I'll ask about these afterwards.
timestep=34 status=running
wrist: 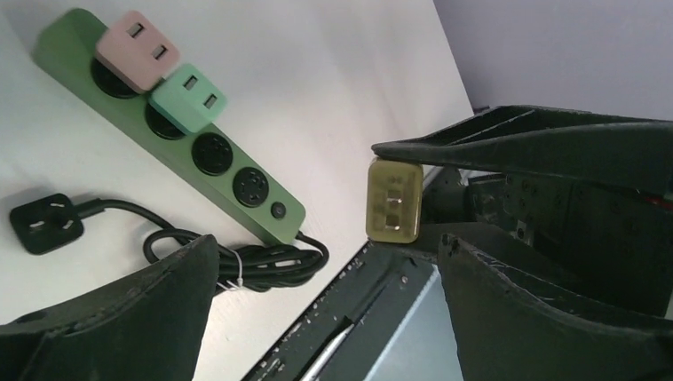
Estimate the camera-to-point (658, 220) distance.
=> 0.132 m
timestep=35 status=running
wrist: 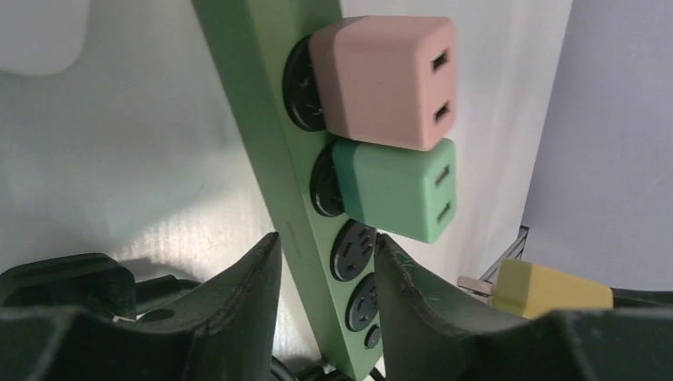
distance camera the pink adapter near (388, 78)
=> 0.121 m
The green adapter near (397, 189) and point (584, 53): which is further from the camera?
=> point (584, 53)
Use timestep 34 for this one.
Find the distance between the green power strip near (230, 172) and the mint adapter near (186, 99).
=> 0.085 m
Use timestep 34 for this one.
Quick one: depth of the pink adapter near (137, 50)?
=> 0.241 m
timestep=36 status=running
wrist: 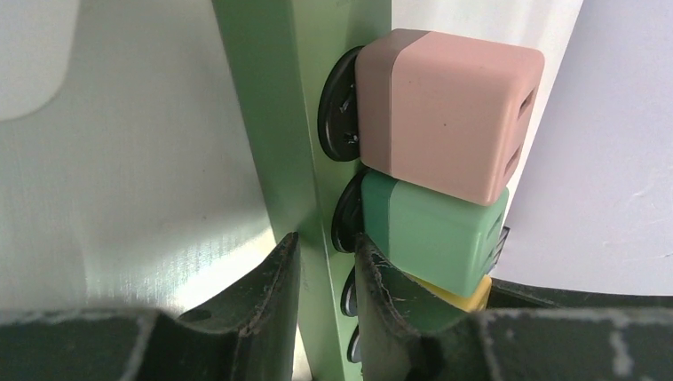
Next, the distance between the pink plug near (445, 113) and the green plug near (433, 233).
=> 0.043 m
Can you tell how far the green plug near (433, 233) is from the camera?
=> 0.125 m
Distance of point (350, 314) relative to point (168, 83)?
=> 0.122 m
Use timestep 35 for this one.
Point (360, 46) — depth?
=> 0.121 m
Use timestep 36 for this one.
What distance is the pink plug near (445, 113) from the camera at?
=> 0.099 m
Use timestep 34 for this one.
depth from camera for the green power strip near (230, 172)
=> 0.330 m
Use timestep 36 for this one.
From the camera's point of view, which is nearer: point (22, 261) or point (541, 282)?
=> point (22, 261)
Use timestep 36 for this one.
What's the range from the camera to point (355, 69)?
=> 0.109 m
